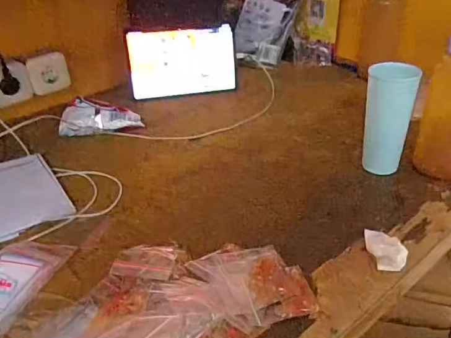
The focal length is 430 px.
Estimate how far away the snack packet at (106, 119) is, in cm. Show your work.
Endpoints: (58, 130), (144, 123)
Real span ≈ 17.7 cm
Span in pixels = √((144 − 58)² + (130 − 123)²) = 86 px
Distance = focal length × real span ÷ span in pixels = 430 × 17.7 ÷ 86 = 88.5 cm
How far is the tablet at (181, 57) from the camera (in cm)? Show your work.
Endpoints: (129, 66), (235, 56)
Real span ≈ 24.7 cm
Span in pixels = √((235 − 129)² + (66 − 56)²) = 106 px
Distance = focal length × real span ÷ span in pixels = 430 × 24.7 ÷ 106 = 100.2 cm
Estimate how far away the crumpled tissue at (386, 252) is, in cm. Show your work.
Endpoints: (366, 250), (408, 250)
Real span ≈ 5.3 cm
Span in pixels = 408 − 366 = 42 px
Distance = focal length × real span ÷ span in pixels = 430 × 5.3 ÷ 42 = 54.3 cm
